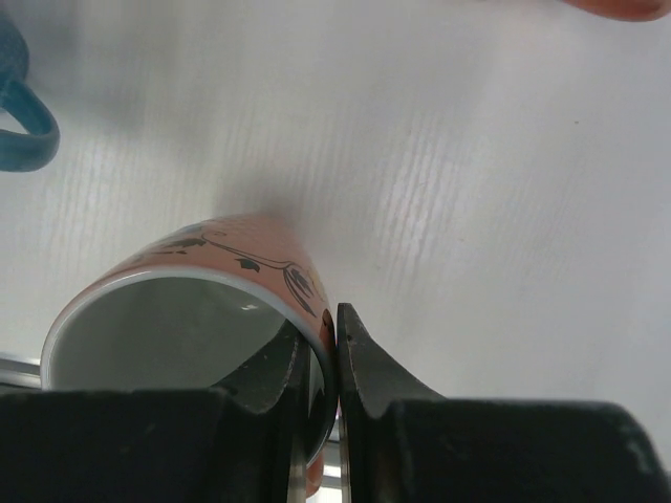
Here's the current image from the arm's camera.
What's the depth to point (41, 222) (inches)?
8.8 in
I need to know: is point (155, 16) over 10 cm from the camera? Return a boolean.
true
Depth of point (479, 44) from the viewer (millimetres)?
205 mm
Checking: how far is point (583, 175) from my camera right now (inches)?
9.0 in
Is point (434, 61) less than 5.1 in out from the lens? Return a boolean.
false
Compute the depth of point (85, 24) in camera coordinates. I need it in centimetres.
19.5 cm
